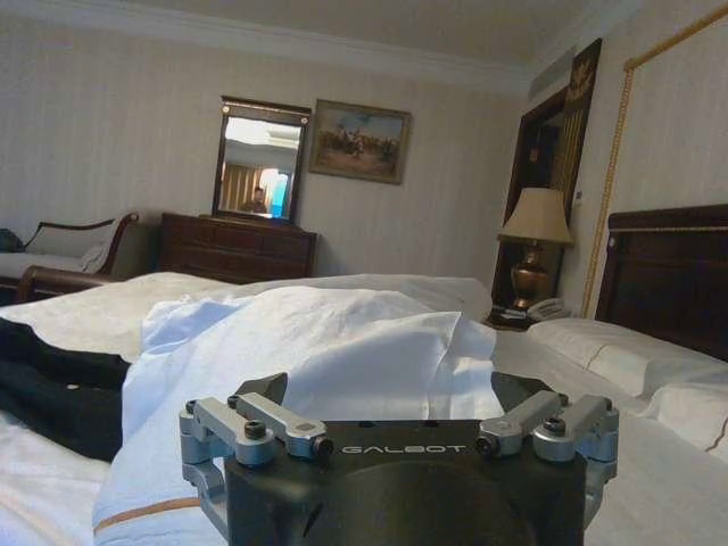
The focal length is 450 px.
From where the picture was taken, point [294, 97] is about 371 centimetres away.
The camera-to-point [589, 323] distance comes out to 184 centimetres.
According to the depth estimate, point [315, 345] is 35 centimetres from the camera.
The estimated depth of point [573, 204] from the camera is 266 centimetres.
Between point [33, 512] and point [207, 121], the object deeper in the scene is point [207, 121].
